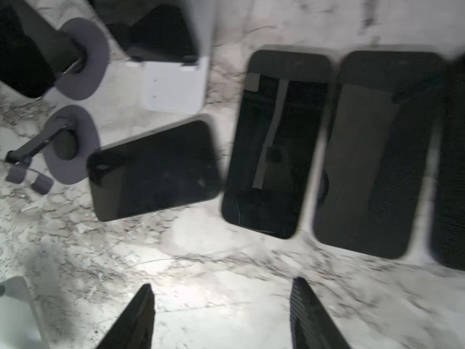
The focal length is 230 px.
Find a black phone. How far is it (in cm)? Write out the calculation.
Position in the image: (288, 78)
Endpoints: (236, 134), (314, 149)
Apparent span = sqrt((314 - 236)^2 + (149 - 134)^2) = 79 px
Physical span ≈ 6.7 cm
Distance from the camera = focal length * physical span / apparent span = 230 * 6.7 / 79 = 19.5 cm
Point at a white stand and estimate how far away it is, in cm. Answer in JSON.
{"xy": [173, 91], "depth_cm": 22.1}
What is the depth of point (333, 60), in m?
0.190
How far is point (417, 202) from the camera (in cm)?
17.1
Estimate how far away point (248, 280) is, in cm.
21.3
